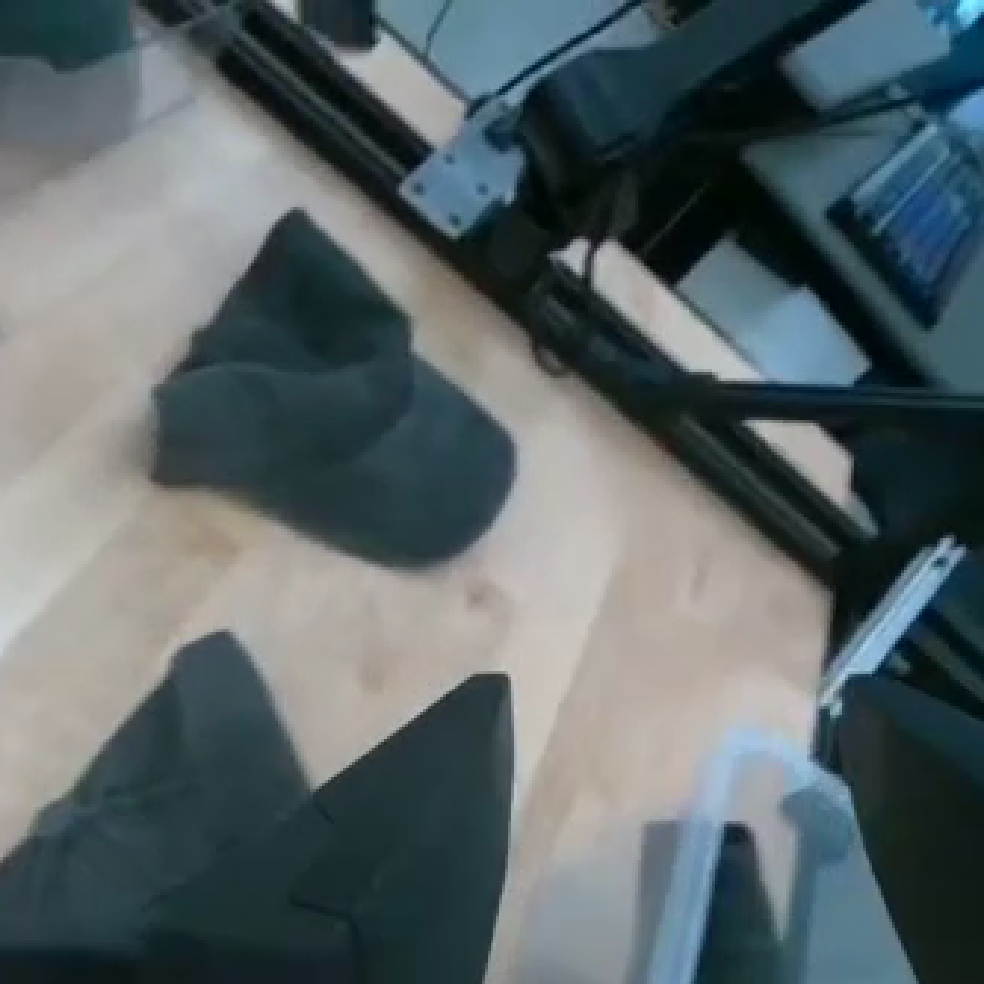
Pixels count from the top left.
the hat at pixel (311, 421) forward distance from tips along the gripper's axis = 34.7 cm.
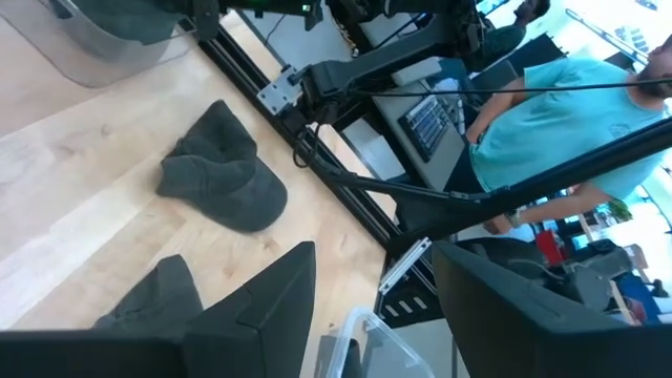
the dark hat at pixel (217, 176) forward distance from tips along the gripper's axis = 33.0 cm.
